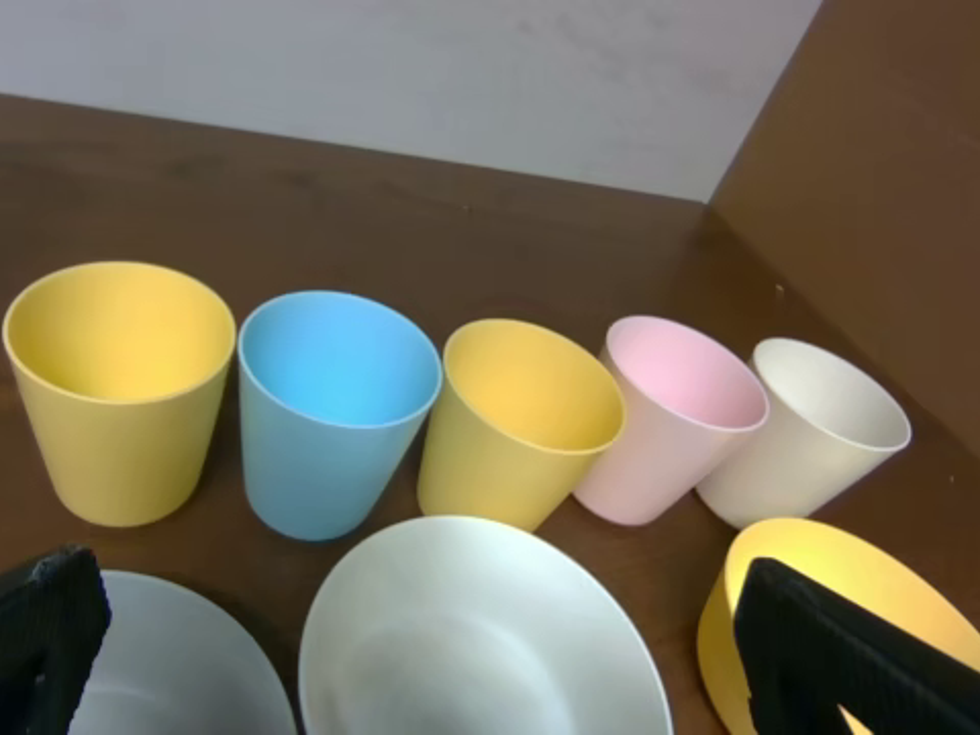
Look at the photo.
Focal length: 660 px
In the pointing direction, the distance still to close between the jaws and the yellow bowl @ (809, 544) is 0.160 m.
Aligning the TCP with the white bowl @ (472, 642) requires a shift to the right.
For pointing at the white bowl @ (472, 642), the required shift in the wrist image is down.
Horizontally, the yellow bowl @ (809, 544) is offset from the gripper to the right.
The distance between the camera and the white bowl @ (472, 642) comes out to 0.255 m.
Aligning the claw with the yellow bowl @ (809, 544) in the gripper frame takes 0.174 m right and 0.121 m down.
